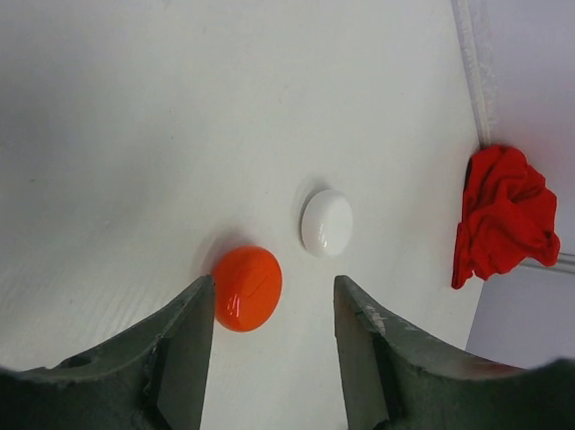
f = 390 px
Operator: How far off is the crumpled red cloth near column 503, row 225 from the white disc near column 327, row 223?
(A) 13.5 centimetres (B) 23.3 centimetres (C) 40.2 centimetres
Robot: C
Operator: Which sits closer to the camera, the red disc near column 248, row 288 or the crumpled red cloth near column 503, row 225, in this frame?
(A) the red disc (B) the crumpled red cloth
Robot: A
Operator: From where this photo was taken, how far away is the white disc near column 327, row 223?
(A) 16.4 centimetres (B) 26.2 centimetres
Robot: B
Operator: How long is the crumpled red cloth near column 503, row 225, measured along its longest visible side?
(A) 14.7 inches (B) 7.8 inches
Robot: B
